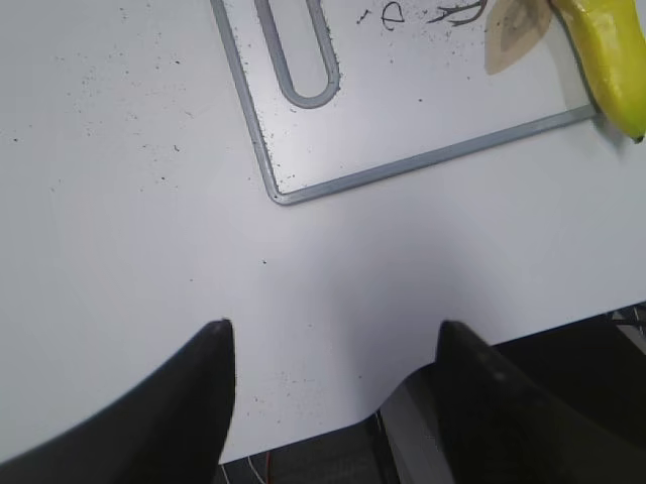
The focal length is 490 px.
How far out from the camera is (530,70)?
0.32m

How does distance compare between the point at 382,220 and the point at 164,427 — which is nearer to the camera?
the point at 164,427

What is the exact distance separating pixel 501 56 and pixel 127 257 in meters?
0.28

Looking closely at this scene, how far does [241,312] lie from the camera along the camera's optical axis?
13.02 inches

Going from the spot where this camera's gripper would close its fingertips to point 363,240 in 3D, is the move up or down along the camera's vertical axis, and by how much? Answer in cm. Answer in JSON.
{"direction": "up", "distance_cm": 2.3}

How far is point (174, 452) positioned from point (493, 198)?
0.950 ft

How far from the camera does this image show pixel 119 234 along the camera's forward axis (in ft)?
1.08

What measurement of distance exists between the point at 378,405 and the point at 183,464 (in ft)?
0.88

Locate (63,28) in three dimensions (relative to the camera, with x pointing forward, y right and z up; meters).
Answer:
(0.326, -0.171, 0.129)

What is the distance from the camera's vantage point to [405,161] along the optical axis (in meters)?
0.32

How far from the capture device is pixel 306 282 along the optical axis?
330mm

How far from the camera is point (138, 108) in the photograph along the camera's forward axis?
0.33m

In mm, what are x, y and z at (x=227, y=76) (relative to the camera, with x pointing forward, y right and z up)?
(326, -64, 99)

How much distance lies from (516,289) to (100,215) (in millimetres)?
279

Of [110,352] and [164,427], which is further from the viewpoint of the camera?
[110,352]

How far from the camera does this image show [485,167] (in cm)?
32.8

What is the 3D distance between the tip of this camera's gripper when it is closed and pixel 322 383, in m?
0.22

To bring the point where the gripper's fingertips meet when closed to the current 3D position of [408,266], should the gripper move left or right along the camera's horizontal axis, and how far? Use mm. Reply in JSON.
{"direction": "right", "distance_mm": 53}

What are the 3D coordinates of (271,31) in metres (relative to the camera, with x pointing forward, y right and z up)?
(0.321, -0.035, 0.126)

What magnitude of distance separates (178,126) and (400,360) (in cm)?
21.4

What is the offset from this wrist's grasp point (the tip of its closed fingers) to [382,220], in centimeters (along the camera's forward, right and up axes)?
(20.9, 3.5, 3.7)

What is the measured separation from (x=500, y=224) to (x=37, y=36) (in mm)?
327

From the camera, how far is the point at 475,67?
0.32 meters

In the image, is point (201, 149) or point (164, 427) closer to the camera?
point (164, 427)

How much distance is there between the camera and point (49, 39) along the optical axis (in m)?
0.33
